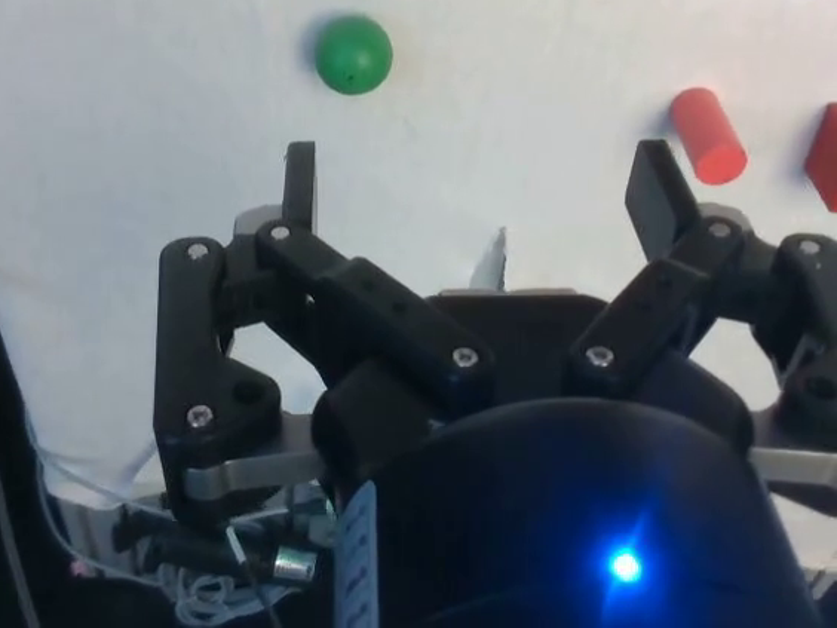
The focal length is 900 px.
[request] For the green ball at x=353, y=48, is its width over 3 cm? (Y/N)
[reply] Y
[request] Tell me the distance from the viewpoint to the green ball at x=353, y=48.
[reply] Looks like 19.4 in.
